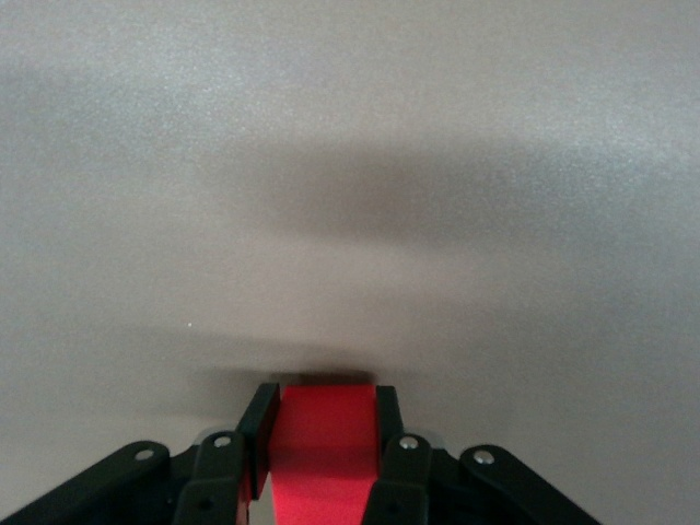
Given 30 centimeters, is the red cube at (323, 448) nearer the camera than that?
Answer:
yes
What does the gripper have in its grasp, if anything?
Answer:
A red block
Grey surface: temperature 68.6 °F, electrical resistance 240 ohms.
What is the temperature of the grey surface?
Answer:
The grey surface is at 68.6 °F.
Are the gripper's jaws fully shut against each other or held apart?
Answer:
Held apart
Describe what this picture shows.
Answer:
A black two-fingered gripper has a red block between its fingers, in front of a plain, shiny grey surface.
